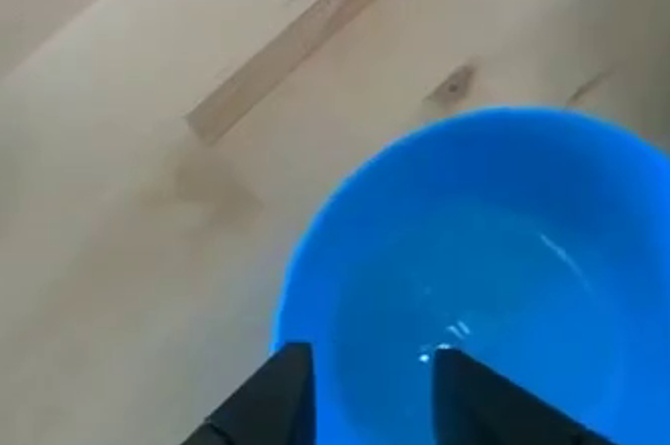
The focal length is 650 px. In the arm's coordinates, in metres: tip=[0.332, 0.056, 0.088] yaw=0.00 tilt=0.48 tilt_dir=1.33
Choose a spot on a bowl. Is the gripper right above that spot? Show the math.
Bowl: pixel (580, 295)
Spot straight below the gripper: (325, 357)
Offset right in the image ≈ 0.076 m
Offset up in the image ≈ 0.017 m
Image right, in the arm's axes = (cos(yaw), sin(yaw)) = (cos(0.00), sin(0.00)) = (1.000, 0.000)
Image up, in the arm's axes = (-sin(yaw), cos(yaw)) = (0.000, 1.000)
Move = offset right · image right + offset up · image up = 0.076 · (1.000, 0.000) + 0.017 · (0.000, 1.000) = (0.076, 0.017) m
Goal = tip + move = (0.332, 0.056) + (0.076, 0.017) = (0.408, 0.073) m
Length of the move = √(0.076² + 0.017²) = 0.078 m
Lined up (within 0.02 m)? 0.078 ≥ 0.02, so no
